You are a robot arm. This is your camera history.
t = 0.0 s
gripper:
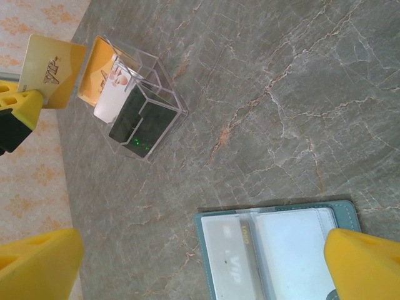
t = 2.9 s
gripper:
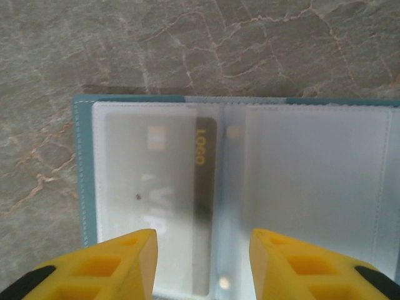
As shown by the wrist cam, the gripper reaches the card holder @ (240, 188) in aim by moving up.
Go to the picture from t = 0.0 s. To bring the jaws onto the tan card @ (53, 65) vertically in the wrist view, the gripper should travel 4 cm up.
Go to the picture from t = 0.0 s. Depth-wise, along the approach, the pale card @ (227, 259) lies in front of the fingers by 9 cm.
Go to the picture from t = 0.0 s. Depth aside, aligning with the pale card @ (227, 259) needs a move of 2 cm to the right and 13 cm down.
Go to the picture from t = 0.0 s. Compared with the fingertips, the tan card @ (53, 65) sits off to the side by 15 cm to the left.
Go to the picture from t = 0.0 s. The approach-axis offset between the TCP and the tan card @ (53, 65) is 19 cm.
